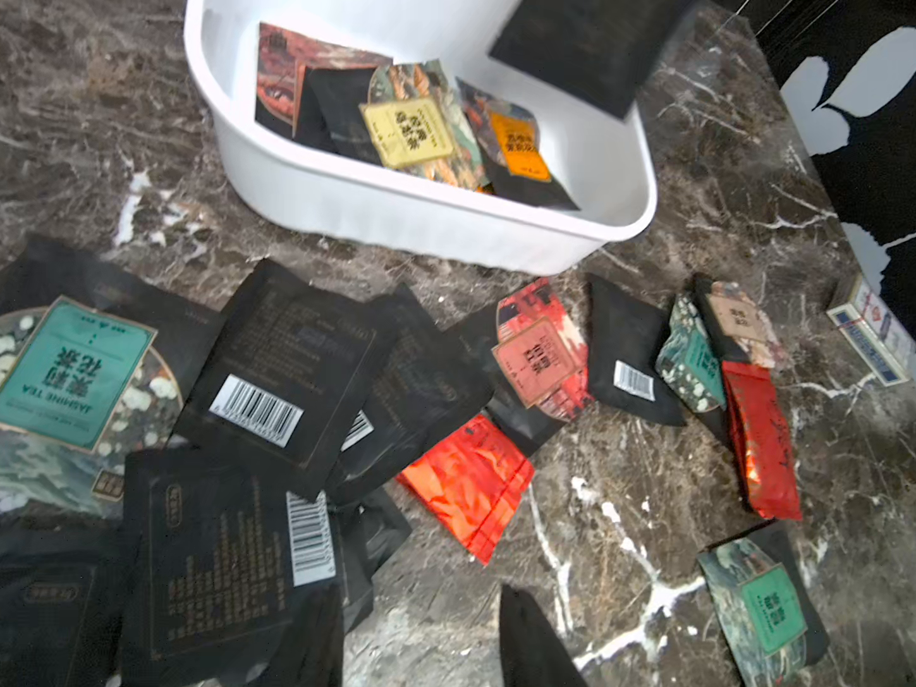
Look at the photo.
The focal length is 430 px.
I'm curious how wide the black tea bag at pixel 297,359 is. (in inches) That'd be about 2.7in.
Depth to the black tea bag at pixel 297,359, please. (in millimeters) The depth is 190mm.
